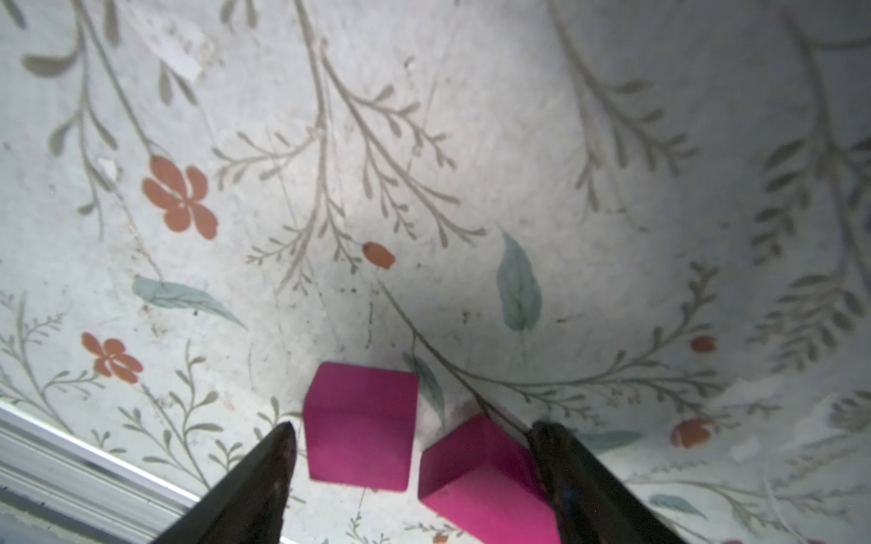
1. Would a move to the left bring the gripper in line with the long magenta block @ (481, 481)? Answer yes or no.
No.
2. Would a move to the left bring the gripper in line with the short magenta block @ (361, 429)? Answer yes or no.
Yes.
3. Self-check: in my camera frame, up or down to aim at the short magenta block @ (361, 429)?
Up.
